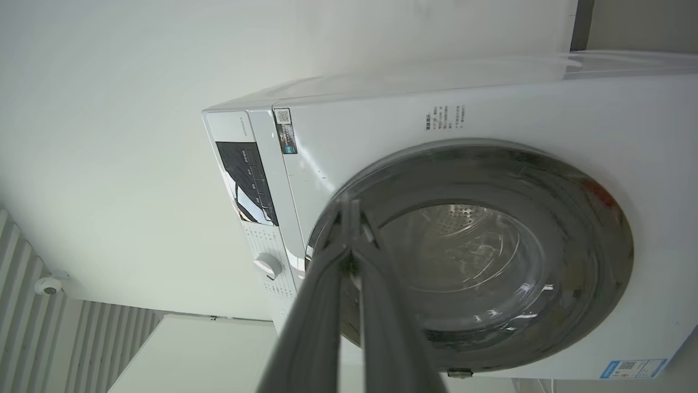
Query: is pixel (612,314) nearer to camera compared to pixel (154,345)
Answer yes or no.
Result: Yes
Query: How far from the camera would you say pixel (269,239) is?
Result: 0.491 metres
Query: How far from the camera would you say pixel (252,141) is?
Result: 0.400 metres
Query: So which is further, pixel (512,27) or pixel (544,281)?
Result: Pixel (512,27)
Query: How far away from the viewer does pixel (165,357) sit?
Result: 1.512 metres
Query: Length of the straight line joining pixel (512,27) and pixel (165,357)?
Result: 2.222 metres
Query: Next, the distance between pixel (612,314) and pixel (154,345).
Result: 2.096 metres
